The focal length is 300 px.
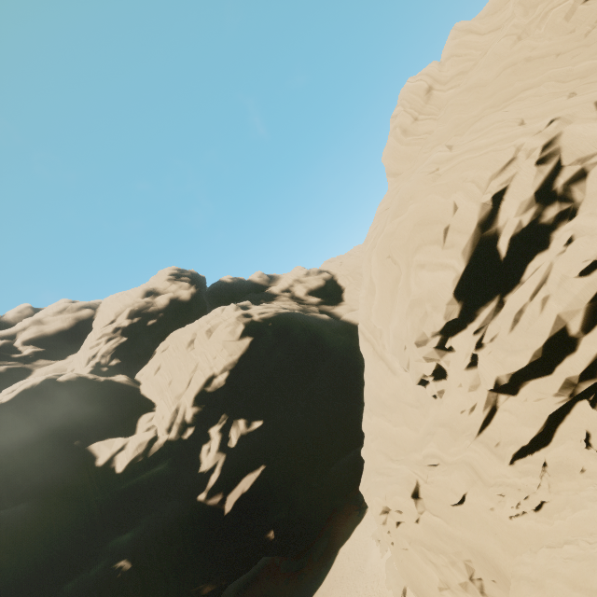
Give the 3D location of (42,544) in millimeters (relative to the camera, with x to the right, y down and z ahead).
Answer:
(-29300, 28126, 34156)

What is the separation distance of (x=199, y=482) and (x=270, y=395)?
15.6 metres

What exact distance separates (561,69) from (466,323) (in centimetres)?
1569

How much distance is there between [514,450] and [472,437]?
2.02 metres

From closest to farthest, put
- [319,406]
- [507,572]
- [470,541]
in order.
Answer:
[507,572]
[470,541]
[319,406]

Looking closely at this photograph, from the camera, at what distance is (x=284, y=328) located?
58281 mm

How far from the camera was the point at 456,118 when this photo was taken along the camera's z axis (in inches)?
868

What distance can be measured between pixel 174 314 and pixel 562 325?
69580 millimetres

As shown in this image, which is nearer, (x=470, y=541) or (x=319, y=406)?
(x=470, y=541)

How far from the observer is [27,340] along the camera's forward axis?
6662 cm

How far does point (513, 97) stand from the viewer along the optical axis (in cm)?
1834

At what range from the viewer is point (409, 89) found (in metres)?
28.4

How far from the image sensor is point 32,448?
149 feet

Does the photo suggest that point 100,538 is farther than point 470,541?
Yes

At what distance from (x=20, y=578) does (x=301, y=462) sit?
110ft

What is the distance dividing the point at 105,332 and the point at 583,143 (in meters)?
72.8

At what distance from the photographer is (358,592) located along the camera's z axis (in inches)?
1013

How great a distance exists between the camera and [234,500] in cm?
4009

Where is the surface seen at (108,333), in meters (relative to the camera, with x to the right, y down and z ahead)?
(-39.23, 7.23, 61.69)

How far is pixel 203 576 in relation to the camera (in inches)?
1318

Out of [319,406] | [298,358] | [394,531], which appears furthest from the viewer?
[298,358]

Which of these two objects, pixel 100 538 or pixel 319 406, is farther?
pixel 319 406

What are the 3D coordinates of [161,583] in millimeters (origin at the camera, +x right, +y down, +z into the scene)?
(-15079, 31445, 32938)
